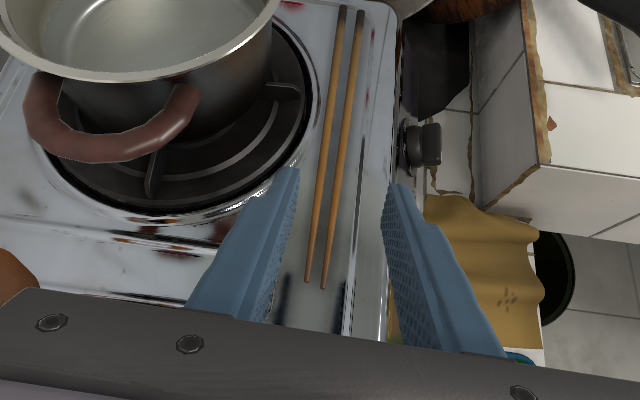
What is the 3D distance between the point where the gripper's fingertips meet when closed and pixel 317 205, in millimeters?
100

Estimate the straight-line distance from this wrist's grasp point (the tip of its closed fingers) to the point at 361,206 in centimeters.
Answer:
10.8

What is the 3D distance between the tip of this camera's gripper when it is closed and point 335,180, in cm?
10.9

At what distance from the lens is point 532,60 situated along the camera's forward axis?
374mm

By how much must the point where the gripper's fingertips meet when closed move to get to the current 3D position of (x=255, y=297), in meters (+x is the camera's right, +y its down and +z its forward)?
(-0.027, 0.026, -0.105)

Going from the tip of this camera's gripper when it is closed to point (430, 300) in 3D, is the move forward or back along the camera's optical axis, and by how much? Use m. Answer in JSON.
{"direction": "back", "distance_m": 0.095}

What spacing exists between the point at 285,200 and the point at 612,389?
0.116 m

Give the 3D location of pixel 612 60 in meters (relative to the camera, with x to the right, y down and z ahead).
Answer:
(0.276, -0.131, 0.382)

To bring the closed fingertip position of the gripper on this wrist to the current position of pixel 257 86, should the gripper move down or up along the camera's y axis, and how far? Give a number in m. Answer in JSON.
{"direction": "up", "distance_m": 0.082}

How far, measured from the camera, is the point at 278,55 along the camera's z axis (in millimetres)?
366

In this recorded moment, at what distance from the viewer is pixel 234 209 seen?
30.7 cm

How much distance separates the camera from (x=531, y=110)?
356 millimetres

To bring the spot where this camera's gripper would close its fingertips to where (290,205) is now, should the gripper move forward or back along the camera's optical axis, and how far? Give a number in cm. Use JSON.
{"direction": "back", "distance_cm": 4.3}

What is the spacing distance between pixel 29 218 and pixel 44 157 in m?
0.049

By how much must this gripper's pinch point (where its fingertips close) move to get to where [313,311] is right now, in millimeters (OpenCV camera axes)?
(-15, 79, 73)

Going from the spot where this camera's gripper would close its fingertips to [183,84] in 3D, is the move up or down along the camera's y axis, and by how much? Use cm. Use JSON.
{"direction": "up", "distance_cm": 6.5}

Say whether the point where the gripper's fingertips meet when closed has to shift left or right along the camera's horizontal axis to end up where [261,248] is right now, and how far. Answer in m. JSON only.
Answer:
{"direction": "left", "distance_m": 0.029}

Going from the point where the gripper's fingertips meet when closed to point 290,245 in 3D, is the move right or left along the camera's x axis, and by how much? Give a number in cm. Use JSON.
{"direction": "left", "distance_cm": 3.3}

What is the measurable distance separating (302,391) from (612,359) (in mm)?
1306

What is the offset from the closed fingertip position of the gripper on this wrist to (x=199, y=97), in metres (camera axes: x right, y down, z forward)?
(-0.081, -0.058, 0.027)
